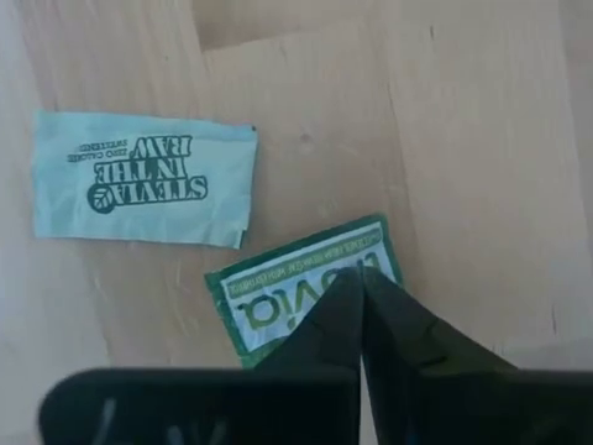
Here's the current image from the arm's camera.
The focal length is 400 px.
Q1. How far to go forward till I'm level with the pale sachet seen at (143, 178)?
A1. About 1 cm, forward only.

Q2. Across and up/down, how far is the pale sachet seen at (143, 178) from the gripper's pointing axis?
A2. Go 6 cm left and 3 cm up.

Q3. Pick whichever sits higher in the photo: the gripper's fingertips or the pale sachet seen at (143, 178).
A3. The pale sachet seen at (143, 178) is higher in the photo.

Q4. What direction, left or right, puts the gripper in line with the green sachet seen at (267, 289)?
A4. Left, judging by the image.

